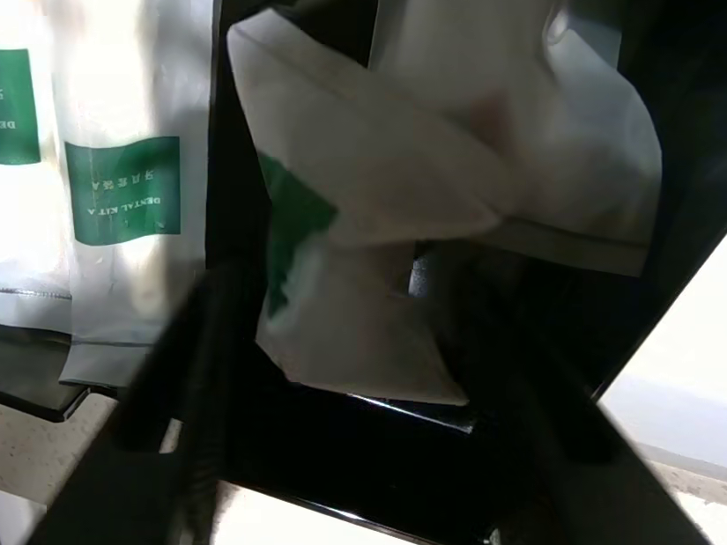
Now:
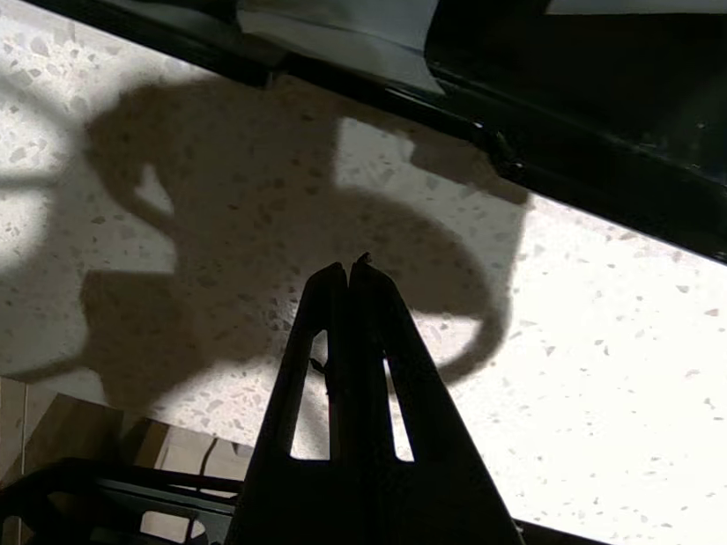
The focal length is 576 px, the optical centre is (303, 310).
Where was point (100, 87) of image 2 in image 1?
hidden
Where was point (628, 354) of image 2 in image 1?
hidden
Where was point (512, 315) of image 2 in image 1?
hidden
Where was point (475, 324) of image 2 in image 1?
hidden
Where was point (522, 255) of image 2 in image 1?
hidden
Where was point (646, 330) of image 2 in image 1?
hidden
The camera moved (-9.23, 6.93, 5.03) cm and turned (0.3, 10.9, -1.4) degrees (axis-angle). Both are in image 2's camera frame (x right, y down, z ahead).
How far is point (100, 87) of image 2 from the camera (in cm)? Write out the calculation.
Same point in image 1: hidden, so can't triangulate
Depth by eye ≈ 15.5 cm
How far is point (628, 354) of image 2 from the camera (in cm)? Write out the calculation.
Same point in image 1: hidden, so can't triangulate
Depth by eye ≈ 18.6 cm
